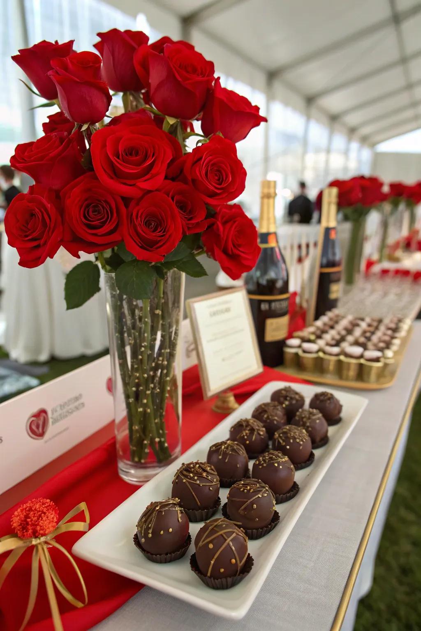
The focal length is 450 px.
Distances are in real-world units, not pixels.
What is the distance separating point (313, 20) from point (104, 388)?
7625 mm

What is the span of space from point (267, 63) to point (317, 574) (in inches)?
359

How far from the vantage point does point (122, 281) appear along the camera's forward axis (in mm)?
537

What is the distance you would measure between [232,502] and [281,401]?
0.32m

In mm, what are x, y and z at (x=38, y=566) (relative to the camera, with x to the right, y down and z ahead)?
(-182, 267, 481)

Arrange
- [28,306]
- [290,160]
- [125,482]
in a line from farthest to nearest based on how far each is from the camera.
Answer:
[290,160] > [28,306] > [125,482]

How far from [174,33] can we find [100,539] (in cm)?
671

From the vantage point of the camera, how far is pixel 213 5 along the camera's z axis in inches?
226

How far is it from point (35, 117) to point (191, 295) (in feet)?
11.9

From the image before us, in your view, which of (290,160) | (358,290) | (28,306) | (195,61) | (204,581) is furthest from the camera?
(290,160)

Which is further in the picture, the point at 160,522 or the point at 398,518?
the point at 398,518

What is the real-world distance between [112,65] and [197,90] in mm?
117

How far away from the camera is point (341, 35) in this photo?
7.54 metres

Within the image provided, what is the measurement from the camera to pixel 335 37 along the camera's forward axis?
7555mm

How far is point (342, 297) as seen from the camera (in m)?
1.93

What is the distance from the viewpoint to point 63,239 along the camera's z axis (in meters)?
0.50

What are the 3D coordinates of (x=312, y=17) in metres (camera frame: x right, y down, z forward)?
(1.49, -4.36, 6.63)

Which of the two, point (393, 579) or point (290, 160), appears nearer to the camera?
point (393, 579)

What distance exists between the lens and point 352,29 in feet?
24.5

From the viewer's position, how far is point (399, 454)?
1.25m

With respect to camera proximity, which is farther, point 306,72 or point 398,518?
point 306,72

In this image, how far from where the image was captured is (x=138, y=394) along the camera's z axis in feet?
2.08

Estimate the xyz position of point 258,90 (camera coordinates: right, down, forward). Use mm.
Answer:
(891, -4178, 8430)
